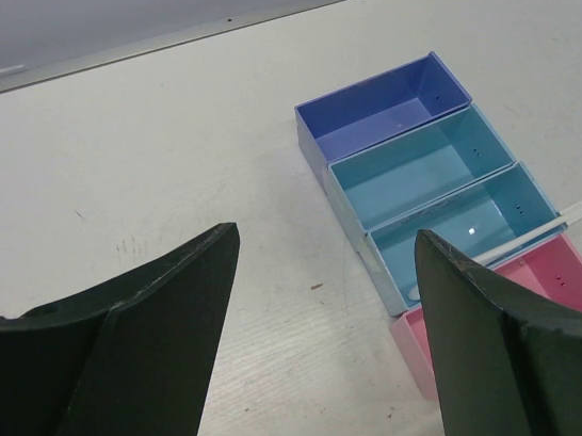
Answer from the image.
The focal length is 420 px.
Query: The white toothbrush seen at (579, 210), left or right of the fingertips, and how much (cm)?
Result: In the left-right direction, the white toothbrush seen at (579, 210) is displaced from the claw by 21.4 cm to the right.
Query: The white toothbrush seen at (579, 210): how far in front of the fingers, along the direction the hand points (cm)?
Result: For the fingertips to be even with the white toothbrush seen at (579, 210), the arm must advance 13.8 cm.
